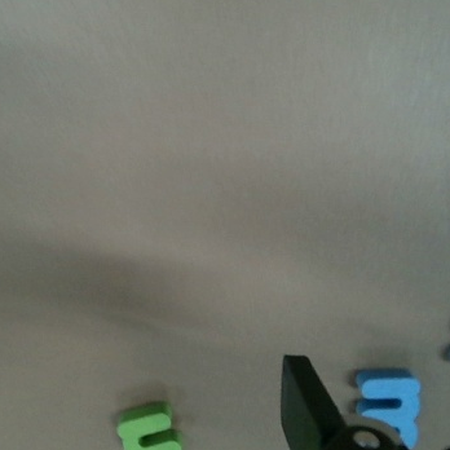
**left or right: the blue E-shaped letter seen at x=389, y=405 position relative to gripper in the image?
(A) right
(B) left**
A

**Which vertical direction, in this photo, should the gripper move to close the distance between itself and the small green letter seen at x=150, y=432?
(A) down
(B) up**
A

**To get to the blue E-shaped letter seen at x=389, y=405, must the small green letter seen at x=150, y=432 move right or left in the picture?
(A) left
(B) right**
B

